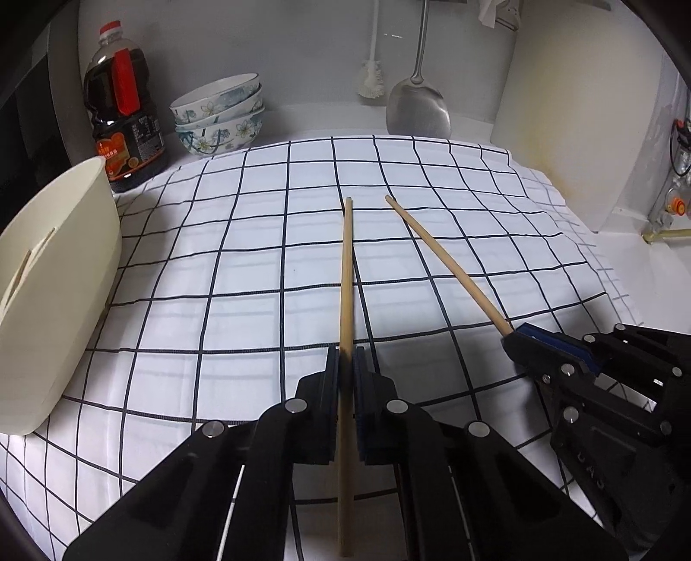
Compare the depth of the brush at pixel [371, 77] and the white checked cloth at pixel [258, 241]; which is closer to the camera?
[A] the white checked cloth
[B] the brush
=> [A]
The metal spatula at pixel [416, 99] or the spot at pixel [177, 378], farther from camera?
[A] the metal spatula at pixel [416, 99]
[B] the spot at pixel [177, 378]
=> [A]
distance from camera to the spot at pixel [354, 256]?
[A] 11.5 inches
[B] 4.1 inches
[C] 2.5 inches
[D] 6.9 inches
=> [D]
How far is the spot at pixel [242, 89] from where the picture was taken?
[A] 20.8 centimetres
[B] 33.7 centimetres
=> [A]
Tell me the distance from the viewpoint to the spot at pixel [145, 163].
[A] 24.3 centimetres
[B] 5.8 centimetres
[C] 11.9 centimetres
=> [A]
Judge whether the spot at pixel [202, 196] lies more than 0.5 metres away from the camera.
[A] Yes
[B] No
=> [B]
